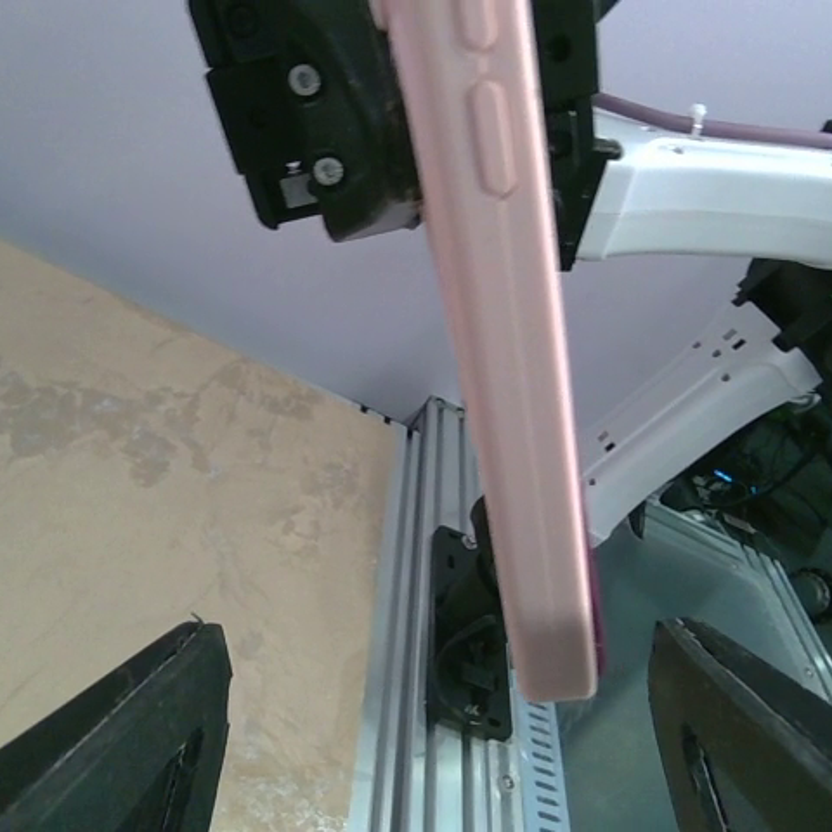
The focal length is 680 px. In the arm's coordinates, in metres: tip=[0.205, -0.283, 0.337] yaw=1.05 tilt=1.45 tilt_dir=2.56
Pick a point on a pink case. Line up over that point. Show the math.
Pink case: pixel (467, 68)
Where the gripper would land: (437, 657)
Gap right in the image ≈ -0.032 m, after correcting for the viewing angle (in raw pixels, the point is right of the landing spot)
Gap up in the image ≈ 0.014 m
Image right, in the arm's axes = (cos(yaw), sin(yaw)) = (cos(1.05), sin(1.05)) = (0.498, 0.867)
Image up, in the arm's axes = (-sin(yaw), cos(yaw)) = (-0.867, 0.498)
Move = gap right * image right + gap up * image up = -0.032 * (0.498, 0.867) + 0.014 * (-0.867, 0.498) = (-0.028, -0.021) m
Goal = tip + move = (0.205, -0.283) + (-0.028, -0.021) = (0.177, -0.304) m
Length of the move = sqrt((-0.028)^2 + (-0.021)^2) = 0.035 m
Lined up to begin with (within 0.02 m)? 0.035 >= 0.02, so no
